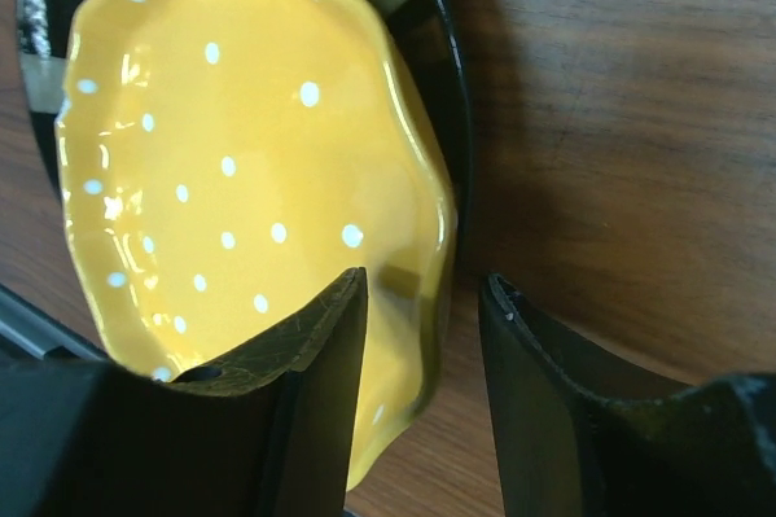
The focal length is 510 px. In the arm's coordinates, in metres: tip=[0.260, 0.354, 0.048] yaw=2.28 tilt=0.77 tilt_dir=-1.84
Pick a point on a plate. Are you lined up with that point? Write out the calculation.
Plate: at (249, 150)
Spot straight below the gripper: (420, 279)
Gap right in the picture ~ -0.073 m
Gap up in the picture ~ 0.033 m
Picture right, in the arm's axes = (cos(yaw), sin(yaw)) = (cos(2.28), sin(2.28)) = (-0.651, 0.759)
Picture up, in the arm's axes = (-sin(yaw), cos(yaw)) = (-0.759, -0.651)
Move = gap right * picture right + gap up * picture up = -0.073 * (-0.651, 0.759) + 0.033 * (-0.759, -0.651) = (0.022, -0.077) m
Target = tip + move = (0.260, 0.354) + (0.022, -0.077) = (0.282, 0.277) m
Distance to move = sqrt(0.022**2 + (-0.077)**2) = 0.080 m
Lined up (within 0.02 m)? 0.080 >= 0.02, so no
